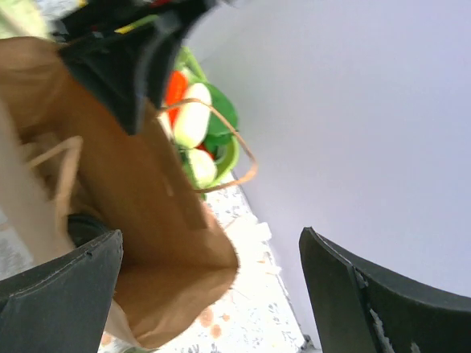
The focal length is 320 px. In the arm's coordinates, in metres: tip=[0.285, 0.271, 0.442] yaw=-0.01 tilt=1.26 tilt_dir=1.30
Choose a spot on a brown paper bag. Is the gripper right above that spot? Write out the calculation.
Brown paper bag: at (23, 67)
Spot straight below the gripper: (35, 274)
Offset right in the image ≈ -0.080 m
Offset up in the image ≈ 0.144 m
Image right, in the arm's axes = (cos(yaw), sin(yaw)) = (cos(-0.01), sin(-0.01)) = (1.000, -0.010)
Image up, in the arm's axes = (-sin(yaw), cos(yaw)) = (0.010, 1.000)
Move = offset right · image right + offset up · image up = -0.080 · (1.000, -0.010) + 0.144 · (0.010, 1.000) = (-0.079, 0.145) m
Target = tip + move = (0.285, 0.271) + (-0.079, 0.145) = (0.206, 0.416) m
Length of the move = √((-0.079)² + 0.145²) = 0.165 m
Lined up (within 0.02 m)? 0.165 ≥ 0.02, so no
